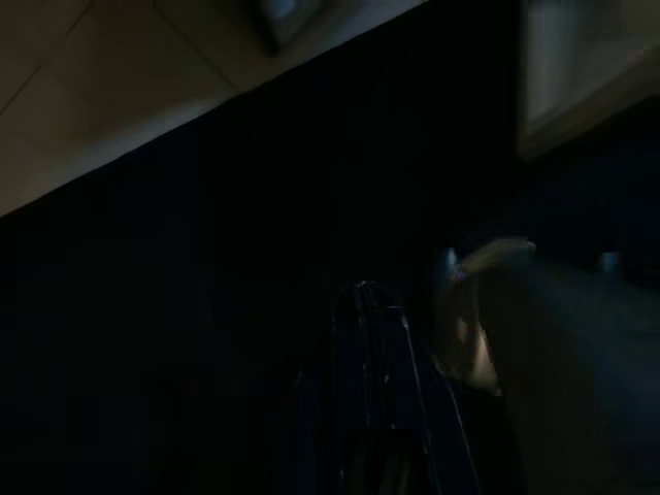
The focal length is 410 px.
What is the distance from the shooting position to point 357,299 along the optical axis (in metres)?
0.092

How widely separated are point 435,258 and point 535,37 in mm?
325

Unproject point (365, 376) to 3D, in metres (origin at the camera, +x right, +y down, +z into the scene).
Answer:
(0.006, 0.023, 0.073)

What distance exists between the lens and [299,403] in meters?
0.076

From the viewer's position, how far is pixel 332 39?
602mm

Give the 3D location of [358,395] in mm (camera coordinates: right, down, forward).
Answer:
(4, 25, 71)

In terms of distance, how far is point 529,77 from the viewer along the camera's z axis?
543 millimetres

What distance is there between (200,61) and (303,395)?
0.699 m

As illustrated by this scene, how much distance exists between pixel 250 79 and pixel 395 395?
2.119 ft

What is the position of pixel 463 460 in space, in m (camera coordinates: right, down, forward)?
(0.020, 0.032, 0.063)

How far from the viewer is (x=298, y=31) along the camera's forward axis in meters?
0.601

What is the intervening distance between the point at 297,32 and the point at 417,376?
63.8cm

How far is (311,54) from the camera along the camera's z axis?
60.9cm

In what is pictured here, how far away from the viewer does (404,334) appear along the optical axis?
3.12 inches

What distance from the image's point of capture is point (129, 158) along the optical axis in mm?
707

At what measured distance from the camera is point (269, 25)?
0.560m
